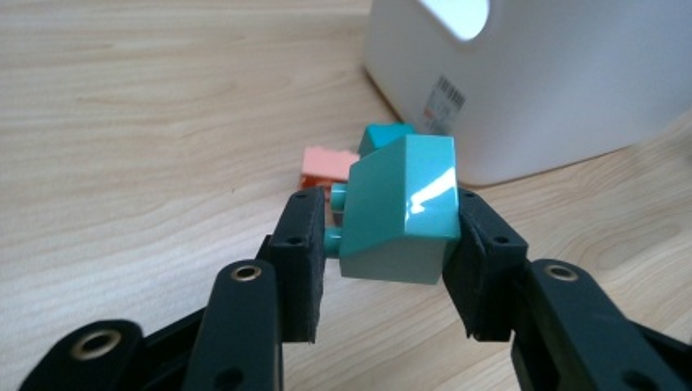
- farther from camera (the teal block at x=399, y=209 vs pixel x=399, y=300): pixel x=399, y=300
- z offset pixel x=312, y=64 from pixel x=325, y=163 (mm): 107
- which nearer pixel x=503, y=180 vs pixel x=622, y=28: pixel x=622, y=28
- pixel x=660, y=64 depth from viewpoint (mm): 191
- range the salmon block at x=327, y=165 to the teal block at x=399, y=209 (mm): 108
